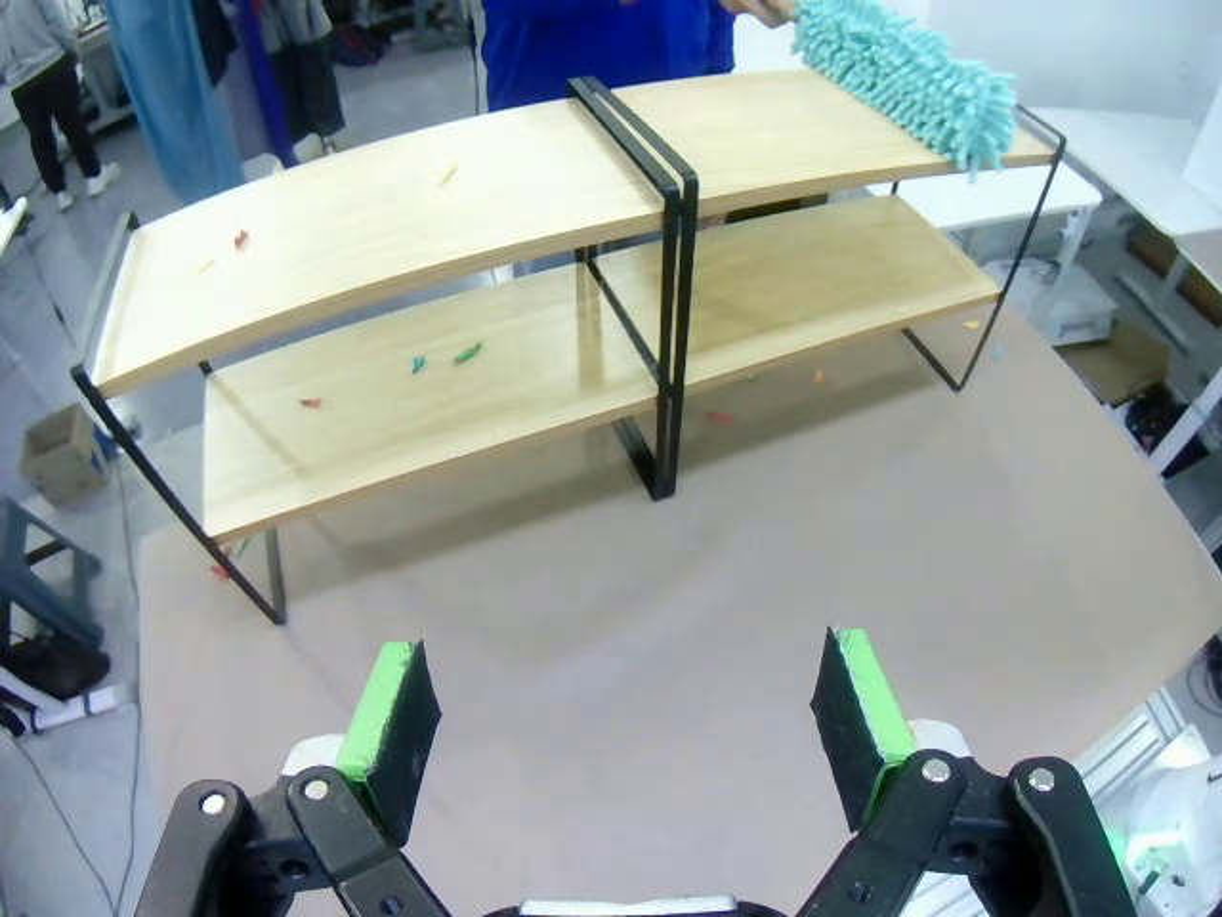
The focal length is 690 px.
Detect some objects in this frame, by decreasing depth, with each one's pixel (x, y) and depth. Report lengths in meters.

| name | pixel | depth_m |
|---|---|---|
| cardboard box | [1075, 310] | 2.056 |
| cardboard box | [1133, 360] | 1.974 |
| cardboard box | [63, 453] | 1.631 |
| white table | [1144, 159] | 1.467 |
| gray stool | [71, 618] | 1.398 |
| white table | [949, 203] | 1.115 |

